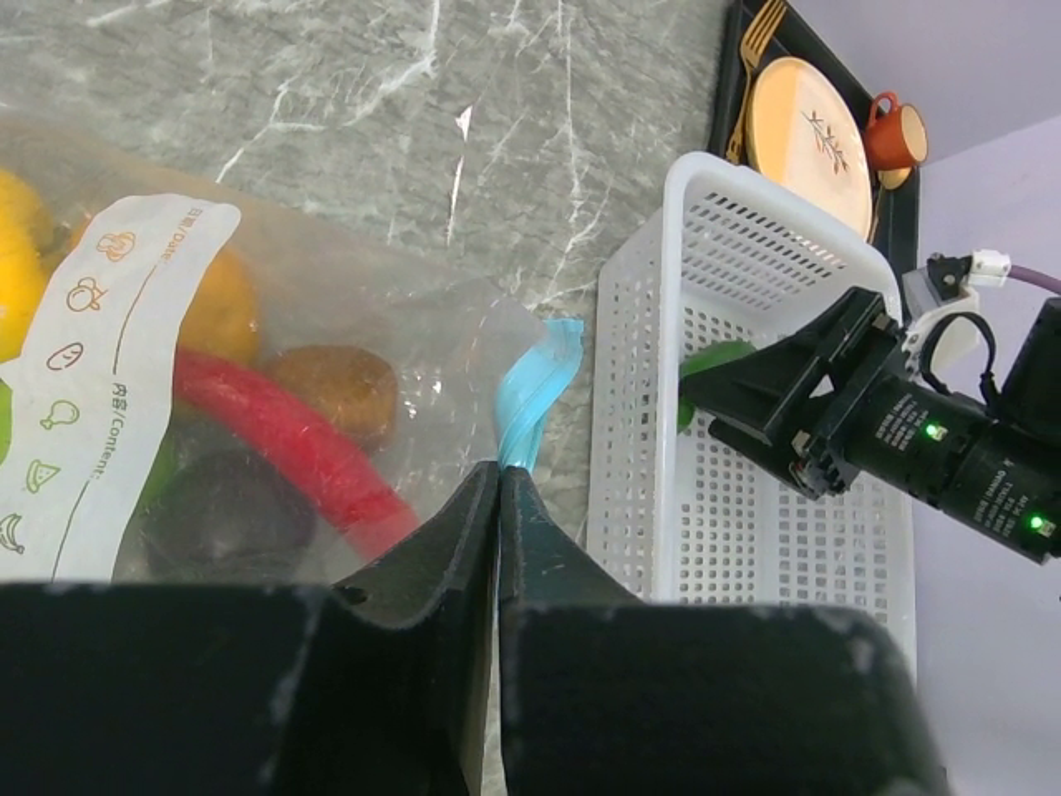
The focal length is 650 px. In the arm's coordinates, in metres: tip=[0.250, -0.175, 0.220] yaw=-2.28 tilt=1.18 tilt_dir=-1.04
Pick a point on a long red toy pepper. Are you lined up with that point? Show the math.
Long red toy pepper: at (222, 397)
Spot straight below the gripper: (273, 496)
Offset right in the image ≈ -0.028 m
Offset up in the image ≈ 0.038 m
Image right, in the arm's axes = (cos(yaw), sin(yaw)) = (cos(-2.28), sin(-2.28)) = (-0.651, -0.759)
Image up, in the arm's axes = (-sin(yaw), cos(yaw)) = (0.759, -0.651)
Move = offset right × image right + offset up × image up = -0.028 × (-0.651, -0.759) + 0.038 × (0.759, -0.651) = (0.047, -0.003) m
Goal = tip + move = (0.250, -0.175) + (0.047, -0.003) = (0.297, -0.178) m
Distance to move = √(0.047² + (-0.003)²) = 0.047 m
Lined up (within 0.02 m)? 0.047 ≥ 0.02, so no
